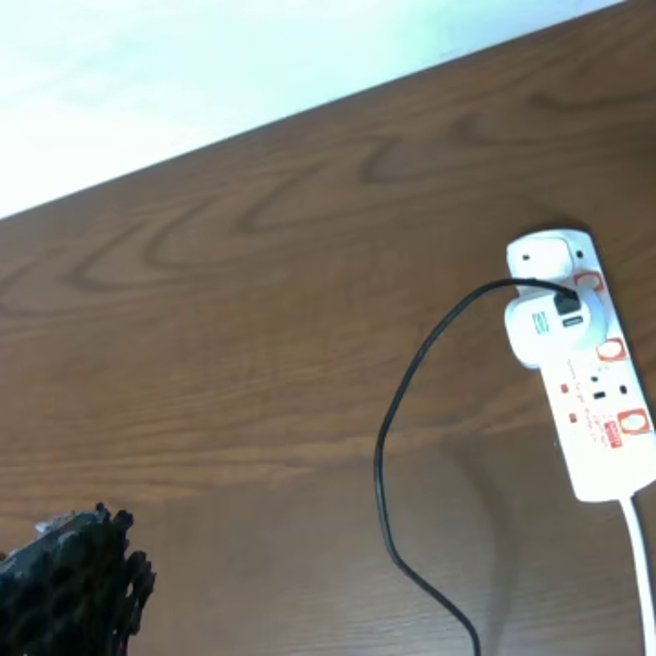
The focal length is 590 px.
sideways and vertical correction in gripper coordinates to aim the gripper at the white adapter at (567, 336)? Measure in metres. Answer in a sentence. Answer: The in-plane displacement from the gripper axis to the white adapter at (567, 336) amounts to 0.118 m right and 0.109 m down.
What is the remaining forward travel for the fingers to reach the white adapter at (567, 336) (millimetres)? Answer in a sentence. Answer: The white adapter at (567, 336) lies ahead of the gripper tips, along the gripper axis, by 305 mm.
